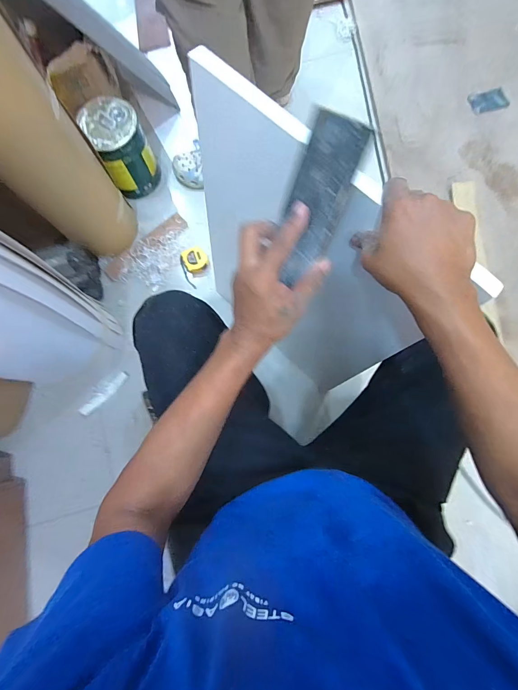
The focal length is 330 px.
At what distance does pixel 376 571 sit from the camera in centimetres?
27.3

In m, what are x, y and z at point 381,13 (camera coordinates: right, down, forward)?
(0.428, -1.164, 1.149)

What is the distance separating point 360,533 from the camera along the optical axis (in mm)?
327

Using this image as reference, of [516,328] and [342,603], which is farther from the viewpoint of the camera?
[516,328]

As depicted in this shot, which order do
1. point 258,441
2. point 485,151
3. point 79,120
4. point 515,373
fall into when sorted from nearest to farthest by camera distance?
point 515,373 → point 258,441 → point 79,120 → point 485,151

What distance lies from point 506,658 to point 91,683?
0.767 ft

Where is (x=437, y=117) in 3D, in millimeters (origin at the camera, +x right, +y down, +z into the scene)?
(550, -699, 1007)

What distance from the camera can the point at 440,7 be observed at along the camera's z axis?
1155 millimetres

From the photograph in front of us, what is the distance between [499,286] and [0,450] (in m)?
1.064

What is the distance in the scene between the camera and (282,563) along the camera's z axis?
0.290m

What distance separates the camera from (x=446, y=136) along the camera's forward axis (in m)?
1.000

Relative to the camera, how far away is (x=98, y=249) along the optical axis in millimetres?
910

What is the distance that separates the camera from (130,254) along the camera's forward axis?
0.947 meters

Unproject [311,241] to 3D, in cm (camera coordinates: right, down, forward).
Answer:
(5.7, -11.1, 35.3)

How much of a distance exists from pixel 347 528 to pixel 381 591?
8.6 centimetres

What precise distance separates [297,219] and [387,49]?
1.218 m

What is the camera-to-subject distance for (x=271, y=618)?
23.0 centimetres

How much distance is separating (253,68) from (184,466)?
976mm

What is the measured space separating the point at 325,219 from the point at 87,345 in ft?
2.200

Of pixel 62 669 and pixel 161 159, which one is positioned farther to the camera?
pixel 161 159

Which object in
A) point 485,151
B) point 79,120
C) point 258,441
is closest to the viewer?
point 258,441

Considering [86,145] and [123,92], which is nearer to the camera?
[86,145]

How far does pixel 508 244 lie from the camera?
916 millimetres
